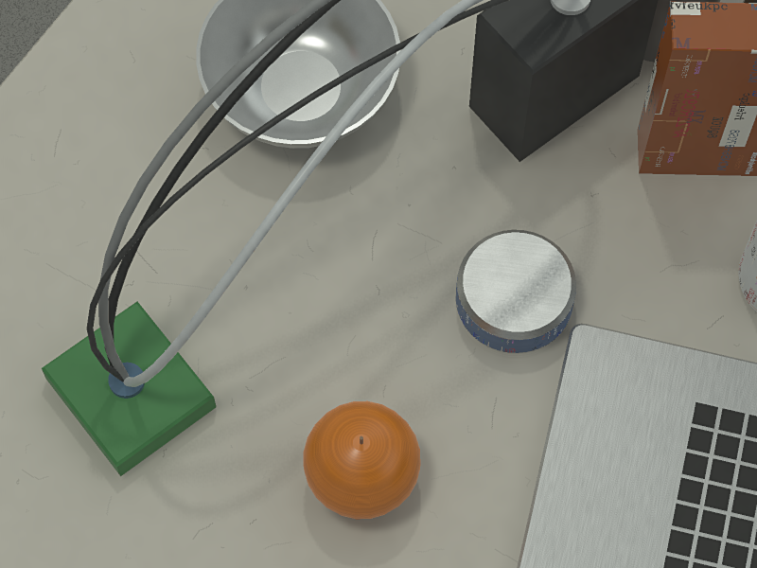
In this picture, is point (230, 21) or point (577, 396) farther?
point (230, 21)

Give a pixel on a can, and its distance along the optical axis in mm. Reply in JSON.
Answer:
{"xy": [515, 291], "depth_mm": 1380}

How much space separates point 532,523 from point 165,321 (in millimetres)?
302

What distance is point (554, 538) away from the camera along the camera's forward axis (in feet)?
4.37

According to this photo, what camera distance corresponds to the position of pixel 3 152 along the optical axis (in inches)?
57.58

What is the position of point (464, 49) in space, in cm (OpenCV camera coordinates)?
(6.6, -18.0, 149.7)

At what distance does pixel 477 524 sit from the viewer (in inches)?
53.09

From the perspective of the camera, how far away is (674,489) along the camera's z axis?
134.6 cm

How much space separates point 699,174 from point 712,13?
0.19 m

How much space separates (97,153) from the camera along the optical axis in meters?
1.46

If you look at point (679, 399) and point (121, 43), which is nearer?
point (679, 399)

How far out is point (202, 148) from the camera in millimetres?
1464

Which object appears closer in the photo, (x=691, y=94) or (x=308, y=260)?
(x=691, y=94)

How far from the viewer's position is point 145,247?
143.2cm

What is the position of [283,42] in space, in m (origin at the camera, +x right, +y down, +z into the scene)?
(-0.060, -0.152, 1.222)

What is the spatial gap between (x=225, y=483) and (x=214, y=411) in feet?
0.18

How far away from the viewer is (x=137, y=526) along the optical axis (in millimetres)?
1348

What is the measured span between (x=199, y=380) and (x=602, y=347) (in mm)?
287
